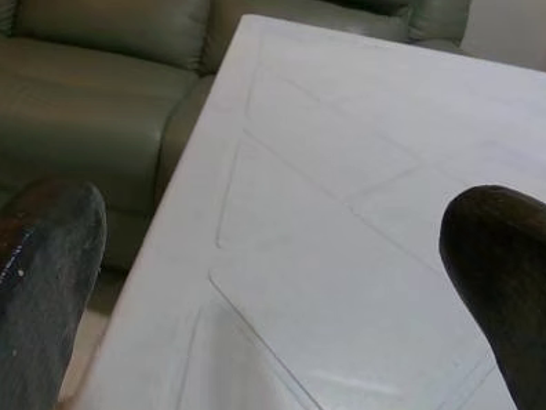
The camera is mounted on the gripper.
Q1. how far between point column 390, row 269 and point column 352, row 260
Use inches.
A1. Just about 0.8 in.

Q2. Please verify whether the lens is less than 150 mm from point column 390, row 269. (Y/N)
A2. N

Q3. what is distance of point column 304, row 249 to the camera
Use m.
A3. 0.287 m or so.

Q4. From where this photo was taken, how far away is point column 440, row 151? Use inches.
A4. It's about 17.5 in away.

